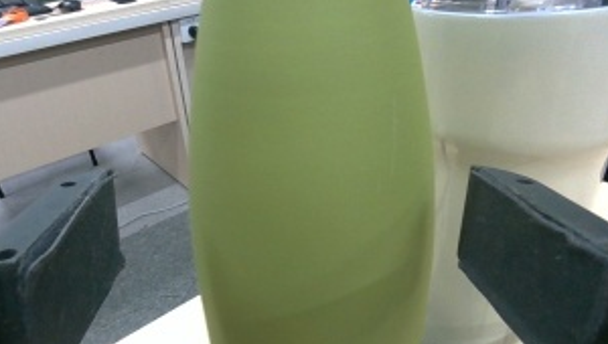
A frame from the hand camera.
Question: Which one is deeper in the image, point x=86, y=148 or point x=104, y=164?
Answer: Point x=104, y=164

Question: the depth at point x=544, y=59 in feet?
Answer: 0.5 ft

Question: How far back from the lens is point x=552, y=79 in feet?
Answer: 0.5 ft

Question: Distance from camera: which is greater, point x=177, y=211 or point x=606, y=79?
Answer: Point x=177, y=211

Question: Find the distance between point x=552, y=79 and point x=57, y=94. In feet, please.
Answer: 4.5 ft

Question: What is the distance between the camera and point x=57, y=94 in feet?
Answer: 4.1 ft

